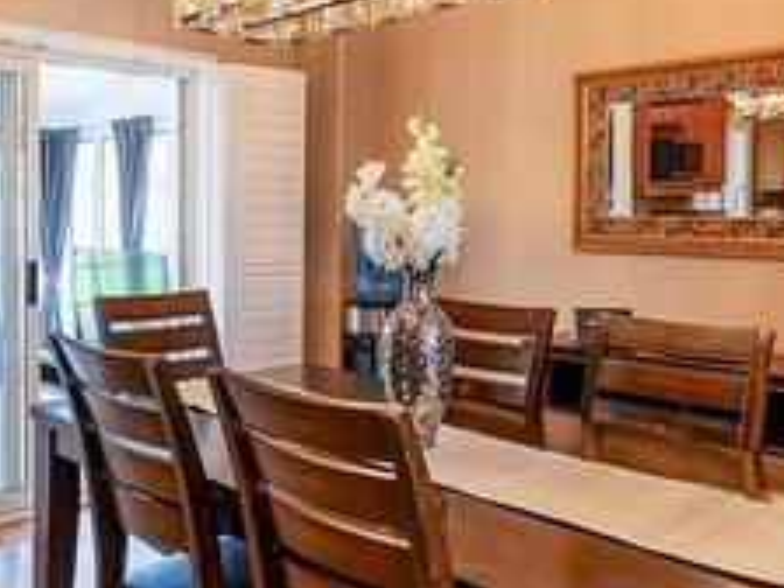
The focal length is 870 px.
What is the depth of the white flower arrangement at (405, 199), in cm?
188.4
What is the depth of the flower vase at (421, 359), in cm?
193.9
